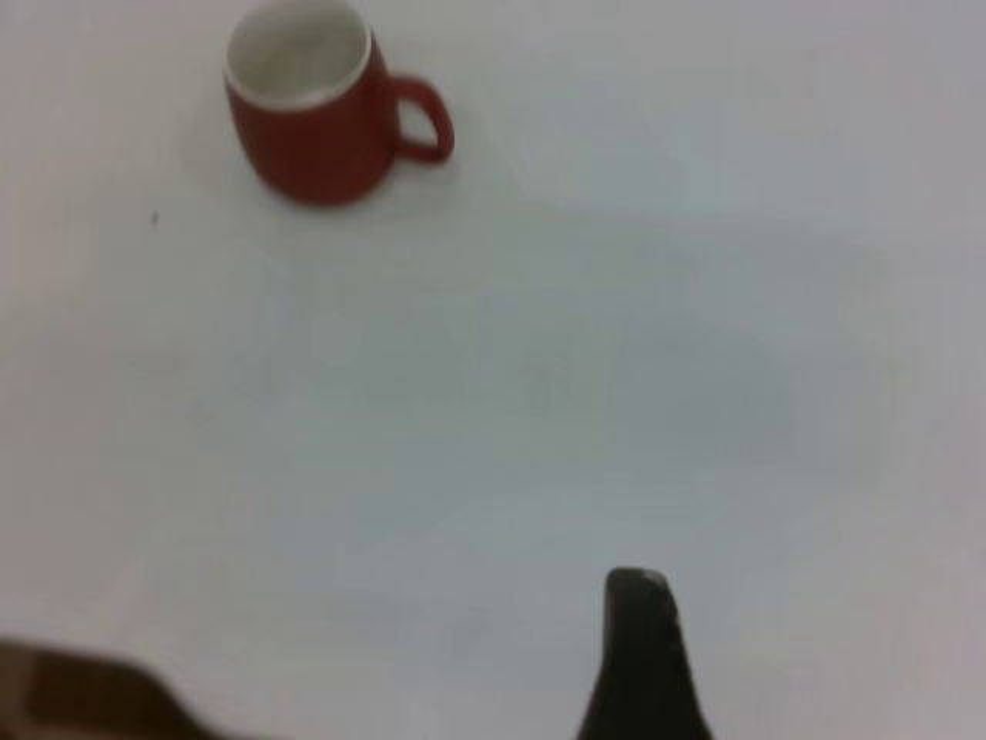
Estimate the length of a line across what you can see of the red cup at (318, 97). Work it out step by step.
True size ≈ 8.8 cm
Endpoints: (238, 132), (386, 69)
Size in pixels = √((386 − 238)² + (132 − 69)²) = 161 px
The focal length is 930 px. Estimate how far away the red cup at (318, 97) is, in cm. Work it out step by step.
Depth = focal length × true size / size in pixels = 930 × 8.8 / 161 = 50.8 cm
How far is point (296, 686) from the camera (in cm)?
45.0
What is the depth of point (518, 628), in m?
0.46
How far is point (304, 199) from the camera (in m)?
0.55
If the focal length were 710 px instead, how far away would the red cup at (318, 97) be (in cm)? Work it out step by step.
Depth = focal length × true size / size in pixels = 710 × 8.8 / 161 = 38.8 cm
